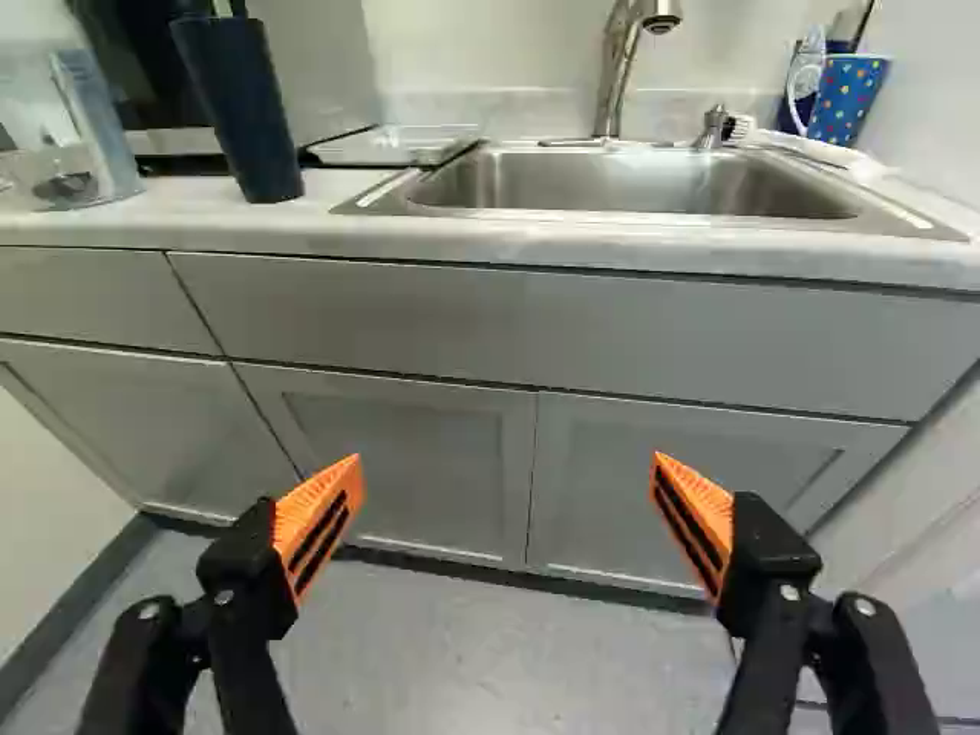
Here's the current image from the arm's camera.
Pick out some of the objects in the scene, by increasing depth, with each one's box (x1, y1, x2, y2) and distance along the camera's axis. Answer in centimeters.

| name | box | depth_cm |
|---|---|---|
| dark blue cup | [170, 15, 303, 204] | 34.8 |
| gray cabinet | [170, 253, 980, 421] | 38.5 |
| blue polka dot cup | [807, 54, 891, 147] | 54.5 |
| black microwave | [66, 0, 381, 155] | 58.5 |
| metal faucet | [593, 0, 683, 139] | 60.1 |
| gray cabinet | [236, 364, 534, 567] | 66.4 |
| metal faucet | [692, 103, 729, 150] | 67.9 |
| gray cabinet | [528, 394, 906, 594] | 68.5 |
| gray cabinet | [0, 340, 296, 521] | 71.3 |
| stainless steel sink | [335, 144, 959, 237] | 71.4 |

